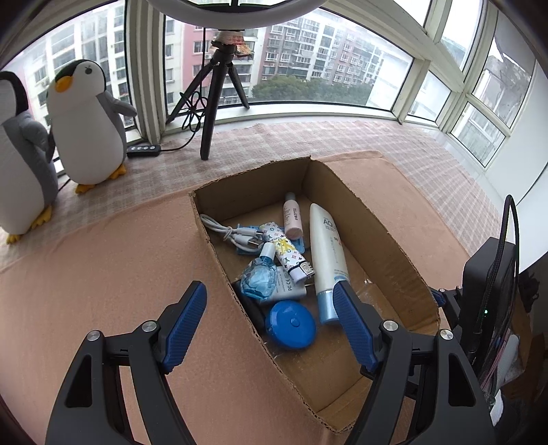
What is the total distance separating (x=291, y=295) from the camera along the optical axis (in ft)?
0.62

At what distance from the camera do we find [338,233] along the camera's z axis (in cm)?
26.4

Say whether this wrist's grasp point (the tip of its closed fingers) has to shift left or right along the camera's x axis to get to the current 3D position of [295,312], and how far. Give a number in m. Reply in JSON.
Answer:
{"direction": "right", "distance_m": 0.023}

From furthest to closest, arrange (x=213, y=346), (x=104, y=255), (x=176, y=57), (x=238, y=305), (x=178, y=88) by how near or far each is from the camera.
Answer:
(x=178, y=88) > (x=176, y=57) > (x=104, y=255) > (x=213, y=346) > (x=238, y=305)

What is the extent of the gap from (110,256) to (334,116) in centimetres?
61.8

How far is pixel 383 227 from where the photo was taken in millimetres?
207

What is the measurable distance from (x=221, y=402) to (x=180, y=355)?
12.9cm

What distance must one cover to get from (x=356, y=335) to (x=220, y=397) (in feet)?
0.49

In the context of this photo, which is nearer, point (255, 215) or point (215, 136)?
point (255, 215)

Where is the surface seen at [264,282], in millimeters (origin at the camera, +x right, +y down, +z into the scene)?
(-5, 48, 179)

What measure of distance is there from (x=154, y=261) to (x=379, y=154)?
503mm

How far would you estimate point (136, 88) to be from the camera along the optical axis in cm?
24.2

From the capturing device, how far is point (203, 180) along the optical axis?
297 millimetres

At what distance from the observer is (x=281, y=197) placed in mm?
281

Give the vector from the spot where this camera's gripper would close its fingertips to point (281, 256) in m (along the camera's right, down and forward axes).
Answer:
(0.011, -0.007, 0.072)

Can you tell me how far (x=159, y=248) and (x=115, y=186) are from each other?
0.15 m

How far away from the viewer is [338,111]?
53.2 cm

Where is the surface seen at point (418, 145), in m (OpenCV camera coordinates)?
(0.532, -0.293, 0.580)

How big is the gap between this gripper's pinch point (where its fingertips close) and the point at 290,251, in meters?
0.08

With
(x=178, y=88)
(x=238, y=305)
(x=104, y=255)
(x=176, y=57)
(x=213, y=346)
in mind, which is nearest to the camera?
(x=238, y=305)

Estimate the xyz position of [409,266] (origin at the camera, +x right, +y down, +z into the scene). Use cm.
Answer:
(14.9, 4.1, 18.6)

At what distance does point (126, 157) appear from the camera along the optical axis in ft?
1.01

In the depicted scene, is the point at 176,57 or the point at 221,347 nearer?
the point at 221,347

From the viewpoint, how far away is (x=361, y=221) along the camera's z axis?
9.06 inches

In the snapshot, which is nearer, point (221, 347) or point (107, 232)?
point (221, 347)

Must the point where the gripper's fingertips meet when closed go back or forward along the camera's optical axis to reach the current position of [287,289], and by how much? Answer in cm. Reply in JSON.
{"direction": "forward", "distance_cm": 6.0}

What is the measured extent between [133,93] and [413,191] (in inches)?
22.87
